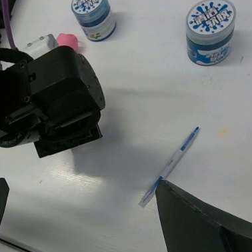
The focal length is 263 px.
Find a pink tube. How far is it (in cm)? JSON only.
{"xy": [66, 39], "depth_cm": 48.8}
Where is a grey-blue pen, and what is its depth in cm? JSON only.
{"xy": [169, 166], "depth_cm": 38.6}
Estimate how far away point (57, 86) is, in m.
0.218
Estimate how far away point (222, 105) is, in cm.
38.4
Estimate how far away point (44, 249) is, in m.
0.425
